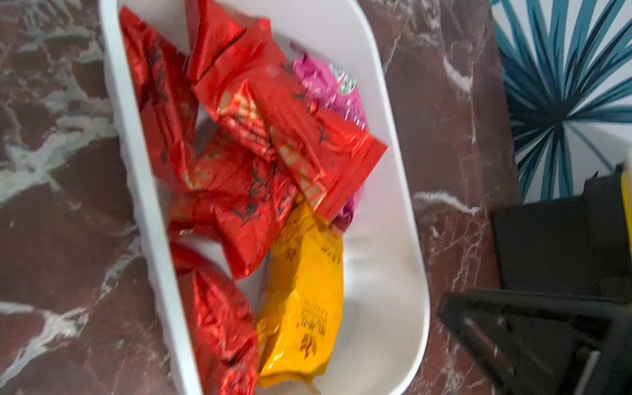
### What's the length of the vector from the surface at column 254, row 276 to the surface at column 233, row 353?
63 millimeters

### From this vantage point, how far off is the surface at column 233, row 353?
164 millimeters

### Would you say the surface at column 577, row 42 or the surface at column 183, row 294 is farther from the camera?
the surface at column 577, row 42

### If I drew a straight line from the surface at column 451, row 153 to the surface at column 56, row 79, how long would it be?
366 millimeters

### Give the depth of the surface at column 53, row 129 relative to the camera.
178 millimeters

### How far does the camera sit from the surface at column 56, row 79?
182 millimeters

### In this picture, how far from the camera is the surface at column 254, row 276?
223 millimeters

